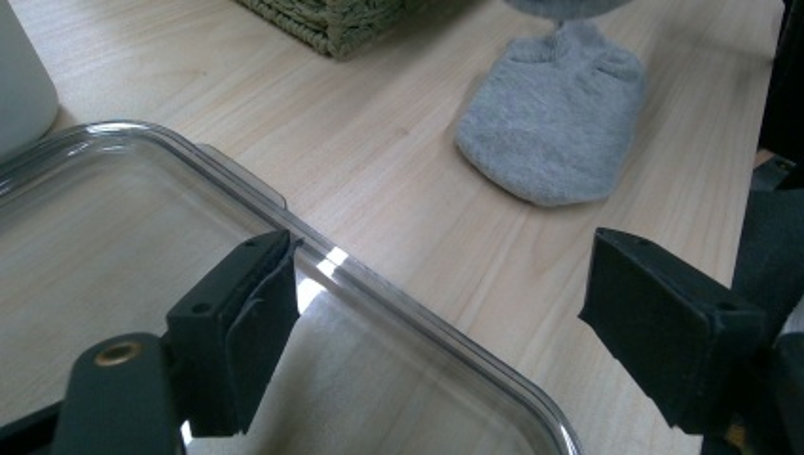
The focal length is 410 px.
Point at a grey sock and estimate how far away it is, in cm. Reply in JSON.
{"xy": [545, 126], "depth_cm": 19.9}
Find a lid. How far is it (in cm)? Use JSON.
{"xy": [129, 205], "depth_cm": 13.7}
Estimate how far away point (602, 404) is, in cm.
13.2
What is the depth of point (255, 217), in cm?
14.4
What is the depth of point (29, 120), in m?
0.135
